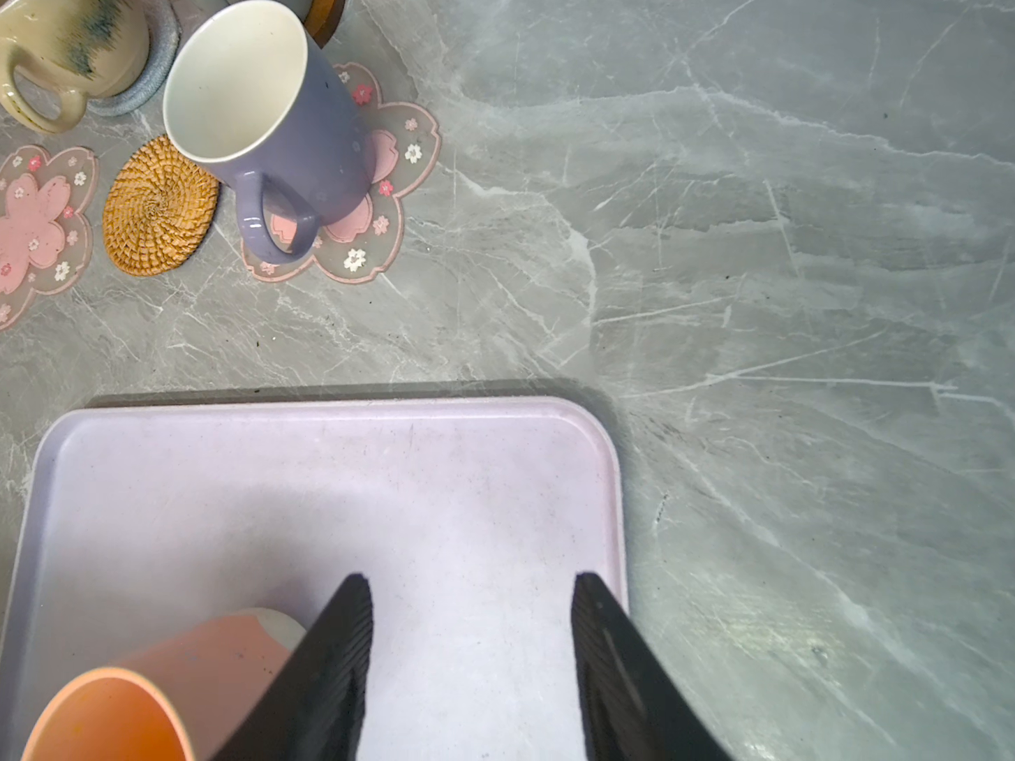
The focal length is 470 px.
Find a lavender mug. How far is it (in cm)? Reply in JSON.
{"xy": [260, 107], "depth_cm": 28.8}
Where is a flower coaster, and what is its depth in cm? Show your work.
Pixel: (23, 247)
Edges: (20, 317), (31, 144)
Span in pixels = √((31 − 20)² + (317 − 144)²) = 173 px
Actual span ≈ 14.9 cm
Depth = focal length × actual span / span in pixels = 470 × 14.9 / 173 = 40.5 cm
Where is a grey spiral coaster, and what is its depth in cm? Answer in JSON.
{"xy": [163, 23], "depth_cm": 39.4}
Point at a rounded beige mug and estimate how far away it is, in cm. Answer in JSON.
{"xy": [42, 0], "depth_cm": 30.4}
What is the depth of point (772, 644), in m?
0.20
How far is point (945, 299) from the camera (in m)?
0.21
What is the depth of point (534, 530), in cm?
23.8
